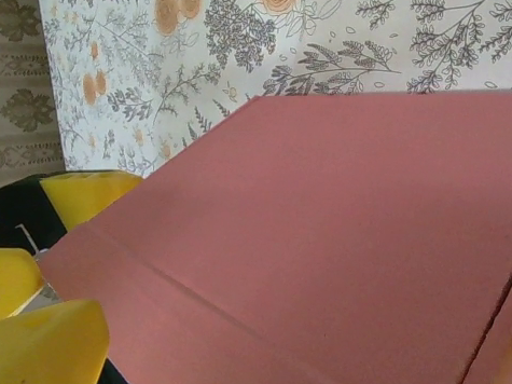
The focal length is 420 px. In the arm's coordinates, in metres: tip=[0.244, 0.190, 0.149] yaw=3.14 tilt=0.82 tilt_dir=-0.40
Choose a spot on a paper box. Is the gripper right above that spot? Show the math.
Paper box: at (340, 254)
Spot straight below the gripper: (357, 293)
Error right in the image ≈ -0.014 m
Error up in the image ≈ 0.003 m
Image right, in the arm's axes = (cos(yaw), sin(yaw)) = (cos(3.14), sin(3.14)) = (-1.000, 0.002)
Image up, in the arm's axes = (-sin(yaw), cos(yaw)) = (-0.002, -1.000)
Move = error right * image right + error up * image up = -0.014 * (-1.000, 0.002) + 0.003 * (-0.002, -1.000) = (0.014, -0.003) m
Goal = tip + move = (0.244, 0.190) + (0.014, -0.003) = (0.258, 0.187) m
Length of the move = sqrt(0.014^2 + (-0.003)^2) = 0.014 m
Lined up (within 0.02 m)? 0.014 < 0.02, so yes
